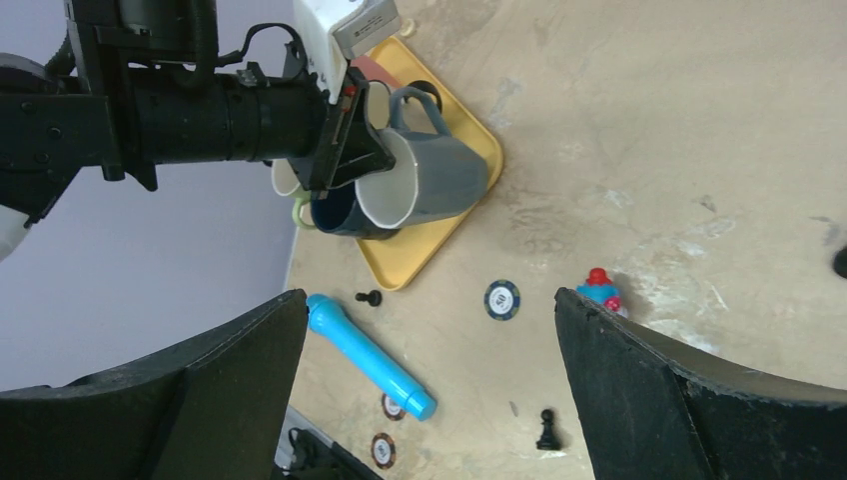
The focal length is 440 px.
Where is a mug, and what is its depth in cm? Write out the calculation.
Pixel: (433, 185)
Edge pixels: (361, 209), (450, 133)
Size in the image = √((450 - 361)² + (209 - 133)²) = 117 px
True size ≈ 10.5 cm
Distance from the camera = focal length · true size / size in the image = 440 · 10.5 / 117 = 39.5 cm
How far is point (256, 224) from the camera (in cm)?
70.3
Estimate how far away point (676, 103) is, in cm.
34.5
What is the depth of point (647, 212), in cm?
34.7
